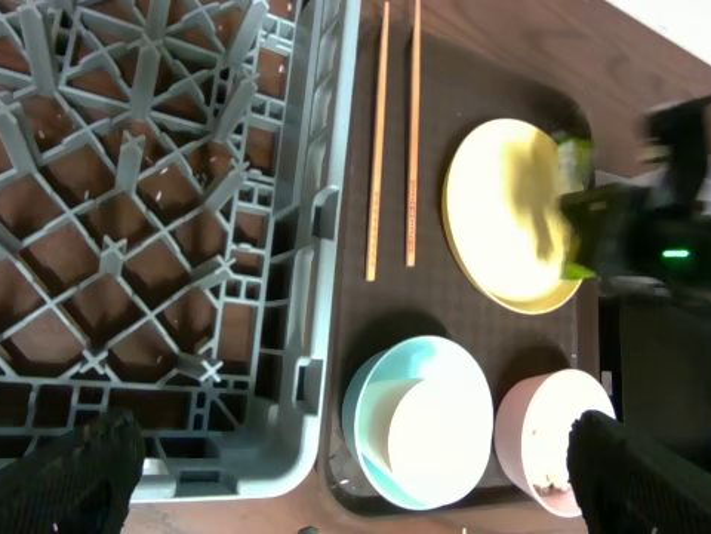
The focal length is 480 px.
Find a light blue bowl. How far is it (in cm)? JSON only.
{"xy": [425, 356], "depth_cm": 35.0}
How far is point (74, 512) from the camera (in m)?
0.076
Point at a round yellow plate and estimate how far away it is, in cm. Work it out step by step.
Location: (504, 224)
Edges: (492, 120), (520, 312)
Size in pixels = √((520 - 492)² + (312 - 120)²) = 194 px
Actual size ≈ 18.3 cm
Distance from the camera = focal length × actual size / size in pixels = 480 × 18.3 / 194 = 45.3 cm
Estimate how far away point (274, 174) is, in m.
0.351
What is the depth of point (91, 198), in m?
0.304
